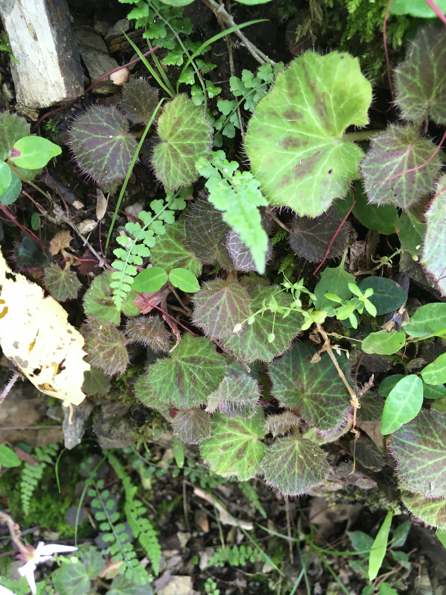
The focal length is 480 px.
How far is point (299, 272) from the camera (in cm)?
19.5
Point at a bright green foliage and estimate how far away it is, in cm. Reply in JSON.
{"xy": [309, 132], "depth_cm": 15.9}
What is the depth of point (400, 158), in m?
0.15
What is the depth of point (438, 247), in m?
0.15
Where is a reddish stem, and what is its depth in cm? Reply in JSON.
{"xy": [92, 85], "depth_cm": 18.3}
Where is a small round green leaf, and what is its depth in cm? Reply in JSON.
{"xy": [402, 403], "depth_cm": 17.5}
